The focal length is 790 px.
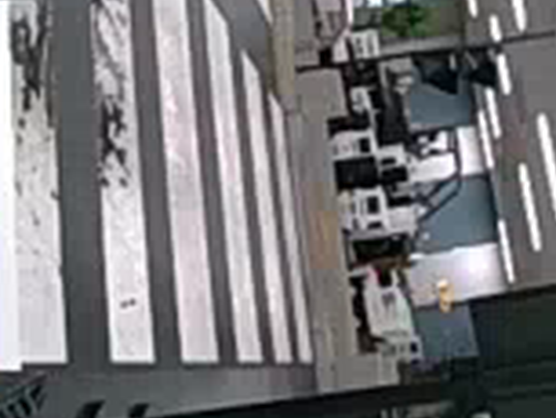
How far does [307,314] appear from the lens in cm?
672.5

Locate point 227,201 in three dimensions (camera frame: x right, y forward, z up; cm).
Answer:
(-28.7, 460.4, 4.6)

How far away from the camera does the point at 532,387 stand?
1.564 meters

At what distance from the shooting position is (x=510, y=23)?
681.3cm

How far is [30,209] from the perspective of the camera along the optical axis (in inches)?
91.20

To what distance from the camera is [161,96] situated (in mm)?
3693

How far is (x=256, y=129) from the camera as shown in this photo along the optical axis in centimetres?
571.7

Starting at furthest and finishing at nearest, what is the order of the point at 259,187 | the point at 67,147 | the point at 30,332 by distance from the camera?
1. the point at 259,187
2. the point at 67,147
3. the point at 30,332

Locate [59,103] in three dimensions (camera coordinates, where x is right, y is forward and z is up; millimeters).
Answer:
(-705, 2597, 345)

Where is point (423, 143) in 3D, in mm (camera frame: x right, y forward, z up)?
(1386, 7419, 625)

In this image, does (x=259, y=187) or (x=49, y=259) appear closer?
(x=49, y=259)

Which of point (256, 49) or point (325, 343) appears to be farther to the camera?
point (325, 343)

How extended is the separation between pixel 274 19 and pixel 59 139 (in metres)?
4.654

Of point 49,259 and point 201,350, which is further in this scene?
point 201,350

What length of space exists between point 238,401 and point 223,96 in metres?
1.859

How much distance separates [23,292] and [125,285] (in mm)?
746

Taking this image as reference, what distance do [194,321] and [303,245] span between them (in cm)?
350.7

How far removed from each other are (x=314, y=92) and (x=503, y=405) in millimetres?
5807

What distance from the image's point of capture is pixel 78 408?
2.437 meters

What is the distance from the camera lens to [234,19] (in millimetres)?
5608

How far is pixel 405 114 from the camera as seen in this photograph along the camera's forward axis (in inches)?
288.72

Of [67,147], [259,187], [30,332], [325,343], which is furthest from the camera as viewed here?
[325,343]

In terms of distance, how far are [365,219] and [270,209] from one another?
78.32 inches
